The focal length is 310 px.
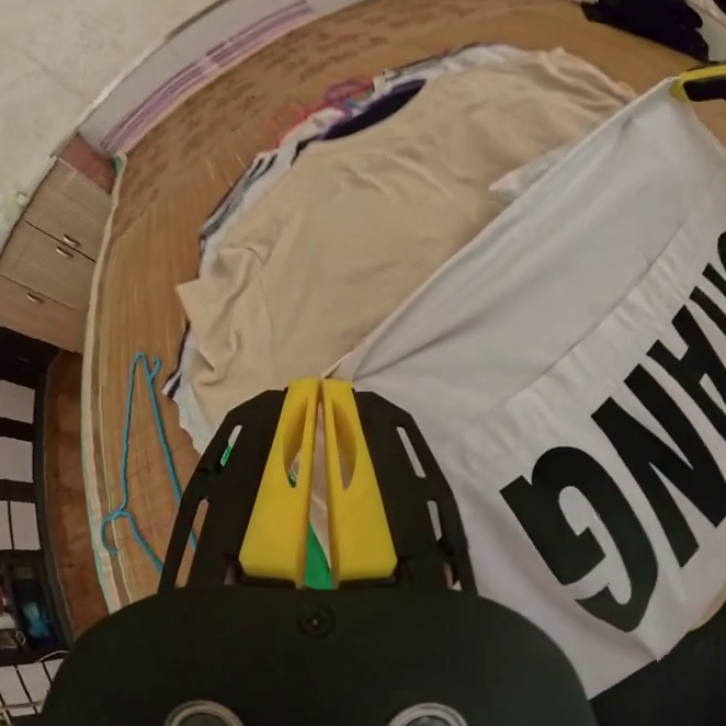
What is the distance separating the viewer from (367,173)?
1.047ft

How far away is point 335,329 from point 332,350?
0.059ft

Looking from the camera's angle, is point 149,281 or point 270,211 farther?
point 149,281

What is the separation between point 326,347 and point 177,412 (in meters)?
0.311

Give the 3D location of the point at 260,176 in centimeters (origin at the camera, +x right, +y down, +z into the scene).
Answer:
(-14.7, -28.6, 40.6)

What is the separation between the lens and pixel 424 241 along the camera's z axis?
0.267m

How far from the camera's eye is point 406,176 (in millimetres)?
304

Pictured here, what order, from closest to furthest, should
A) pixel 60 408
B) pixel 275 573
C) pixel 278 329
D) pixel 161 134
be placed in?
pixel 275 573 → pixel 278 329 → pixel 161 134 → pixel 60 408

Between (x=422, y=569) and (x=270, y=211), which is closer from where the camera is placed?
(x=422, y=569)

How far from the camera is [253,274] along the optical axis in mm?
288

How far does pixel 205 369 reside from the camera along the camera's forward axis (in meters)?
0.252

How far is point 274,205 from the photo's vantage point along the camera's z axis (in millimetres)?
344

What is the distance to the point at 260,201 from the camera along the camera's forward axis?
1.181 feet

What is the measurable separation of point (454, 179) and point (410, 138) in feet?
0.307

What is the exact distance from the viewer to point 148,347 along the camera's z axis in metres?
0.485

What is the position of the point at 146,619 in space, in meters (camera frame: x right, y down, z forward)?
(-0.039, 0.048, 0.035)

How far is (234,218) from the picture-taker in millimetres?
369

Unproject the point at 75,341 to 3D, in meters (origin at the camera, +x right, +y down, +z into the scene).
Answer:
(-1.843, -0.173, 1.446)

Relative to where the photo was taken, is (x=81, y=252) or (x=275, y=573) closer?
(x=275, y=573)

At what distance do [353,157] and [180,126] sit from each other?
1.167 meters

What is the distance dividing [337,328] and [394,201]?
0.510 feet

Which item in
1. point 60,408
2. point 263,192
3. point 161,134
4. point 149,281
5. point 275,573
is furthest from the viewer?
point 60,408
